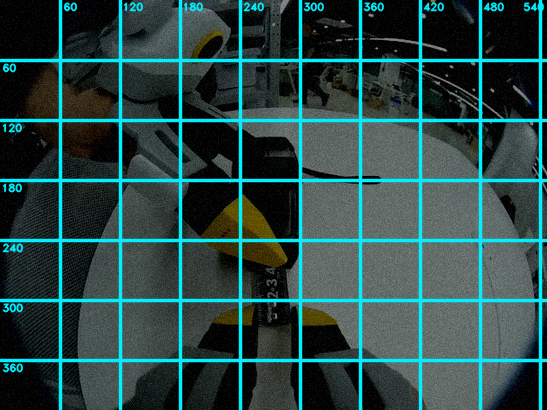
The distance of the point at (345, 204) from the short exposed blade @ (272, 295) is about fourteen centimetres.
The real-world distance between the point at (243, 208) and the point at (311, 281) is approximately nine centimetres.
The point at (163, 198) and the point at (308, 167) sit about twenty-one centimetres from each other.
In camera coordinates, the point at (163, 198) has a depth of eight centimetres.
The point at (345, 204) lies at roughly twenty centimetres from the camera.
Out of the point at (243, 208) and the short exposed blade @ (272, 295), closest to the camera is the point at (243, 208).
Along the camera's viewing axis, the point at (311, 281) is fifteen centimetres out.
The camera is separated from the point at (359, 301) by thirteen centimetres.
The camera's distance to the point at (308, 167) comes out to twenty-five centimetres.
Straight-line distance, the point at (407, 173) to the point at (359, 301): twenty-six centimetres.
